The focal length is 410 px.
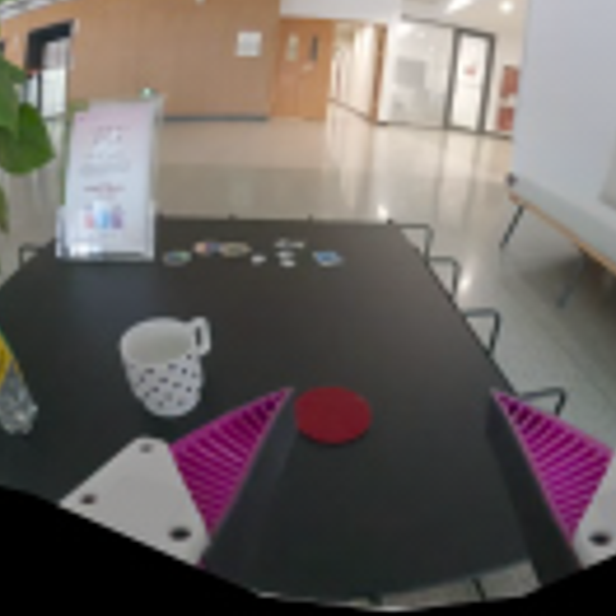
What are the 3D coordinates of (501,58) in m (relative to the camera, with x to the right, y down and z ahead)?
(3.687, -4.909, 6.302)

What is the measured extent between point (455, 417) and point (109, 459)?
1.295ft

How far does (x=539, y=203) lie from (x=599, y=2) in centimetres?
179.9

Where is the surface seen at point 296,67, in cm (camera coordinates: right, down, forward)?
(-40.2, -451.9, 686.3)

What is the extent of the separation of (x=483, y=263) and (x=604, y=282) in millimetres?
678

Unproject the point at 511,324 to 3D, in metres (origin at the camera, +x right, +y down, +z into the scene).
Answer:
(0.737, 0.078, 1.375)

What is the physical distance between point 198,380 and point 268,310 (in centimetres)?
23.7

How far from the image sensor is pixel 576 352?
1176mm

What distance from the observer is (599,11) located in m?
1.68

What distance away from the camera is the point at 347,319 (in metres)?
0.65

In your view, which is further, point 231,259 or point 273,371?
point 231,259

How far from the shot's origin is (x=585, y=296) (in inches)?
61.21

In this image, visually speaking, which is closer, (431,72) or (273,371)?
(273,371)

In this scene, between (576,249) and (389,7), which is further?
(389,7)

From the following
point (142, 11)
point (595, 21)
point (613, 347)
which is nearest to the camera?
point (613, 347)

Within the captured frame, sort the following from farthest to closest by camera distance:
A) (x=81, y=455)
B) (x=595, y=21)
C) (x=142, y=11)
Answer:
(x=142, y=11) → (x=595, y=21) → (x=81, y=455)

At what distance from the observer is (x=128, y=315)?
61.8 cm

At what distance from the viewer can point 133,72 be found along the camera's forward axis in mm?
6377

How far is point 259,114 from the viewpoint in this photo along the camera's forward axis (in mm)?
6983

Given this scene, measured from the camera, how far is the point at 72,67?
617.3 cm

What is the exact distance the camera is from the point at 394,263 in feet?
2.77

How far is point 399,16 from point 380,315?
7.96 m

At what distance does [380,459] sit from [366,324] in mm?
268
